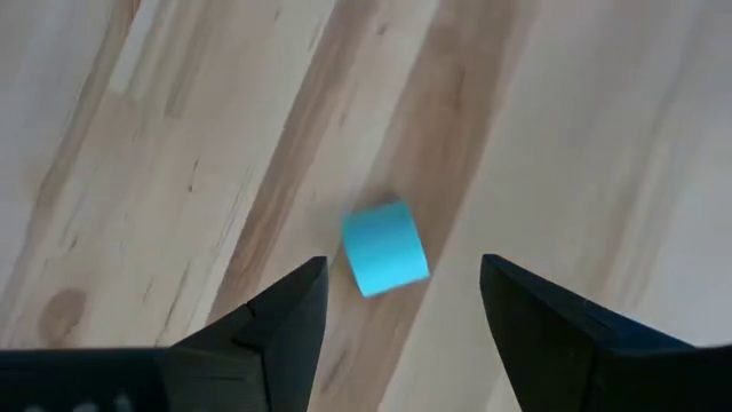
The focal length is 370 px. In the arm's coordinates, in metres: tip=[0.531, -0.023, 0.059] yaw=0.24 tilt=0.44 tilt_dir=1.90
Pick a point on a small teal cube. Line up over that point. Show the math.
Small teal cube: at (384, 248)
Spot straight below the gripper: (404, 260)
Offset right in the picture ≈ -0.008 m
Offset up in the picture ≈ 0.005 m
Picture right, in the arm's axes = (cos(yaw), sin(yaw)) = (cos(0.24), sin(0.24)) = (0.971, 0.238)
Picture up, in the arm's axes = (-sin(yaw), cos(yaw)) = (-0.238, 0.971)
Move = offset right × picture right + offset up × picture up = -0.008 × (0.971, 0.238) + 0.005 × (-0.238, 0.971) = (-0.009, 0.003) m
New position = tip + move = (0.531, -0.023) + (-0.009, 0.003) = (0.522, -0.020) m
Length of the move = √((-0.009)² + 0.003²) = 0.009 m
Lined up before moving (within 0.02 m)? 0.009 < 0.02, so yes
